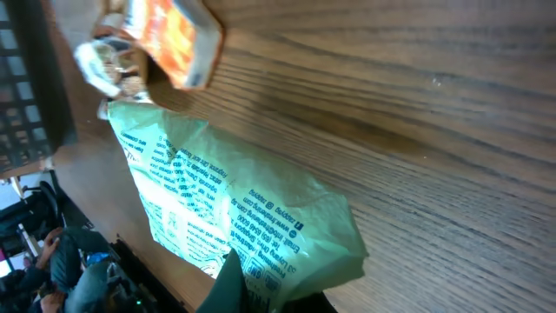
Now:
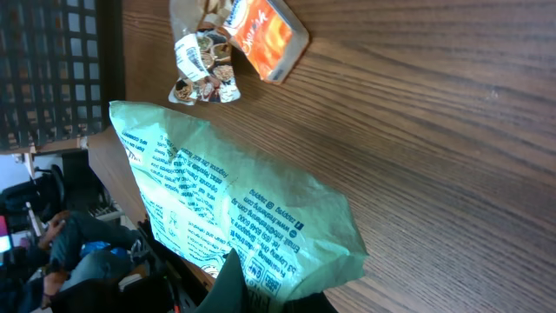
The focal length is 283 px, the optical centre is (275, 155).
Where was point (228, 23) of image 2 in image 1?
[128, 23]
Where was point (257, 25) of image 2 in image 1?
[158, 23]
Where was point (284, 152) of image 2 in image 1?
hidden
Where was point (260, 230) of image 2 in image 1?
moved
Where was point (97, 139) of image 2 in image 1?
[60, 158]
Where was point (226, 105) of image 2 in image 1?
hidden
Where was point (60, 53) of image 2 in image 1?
out of view
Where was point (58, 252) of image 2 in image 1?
[58, 269]
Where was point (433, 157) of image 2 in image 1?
[378, 166]
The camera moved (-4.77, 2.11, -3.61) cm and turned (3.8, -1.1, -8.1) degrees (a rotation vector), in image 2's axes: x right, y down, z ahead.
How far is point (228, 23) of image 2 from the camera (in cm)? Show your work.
Same point in image 1: (128, 23)
Lens distortion: small
With the camera's turn undone = (128, 23) rotated by (-3.8, 1.1, 8.1) degrees = (157, 28)
Disparity in x = 157 − 228 = -71 px
Pixels from centre = 157 − 275 = -118 px
Depth = (focal length × move right − pixels from centre × move ahead) / disparity = (283 × (-4.77) − (-118) × (-3.61)) / (-71) = (-1349.91 − 425.98) / (-71) = -1775.89 / (-71) = 25.0 cm
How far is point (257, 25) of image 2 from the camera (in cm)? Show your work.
Same point in image 1: (158, 23)
Lens distortion: small
With the camera's turn undone = (158, 23) rotated by (-3.8, 1.1, 8.1) degrees = (185, 32)
Disparity in x = 185 − 257 = -72 px
Pixels from centre = 185 − 275 = -90 px
Depth = (focal length × move right − pixels from centre × move ahead) / disparity = (283 × (-4.77) − (-90) × (-3.61)) / (-72) = (-1349.91 − 324.9) / (-72) = -1674.81 / (-72) = 23.3 cm
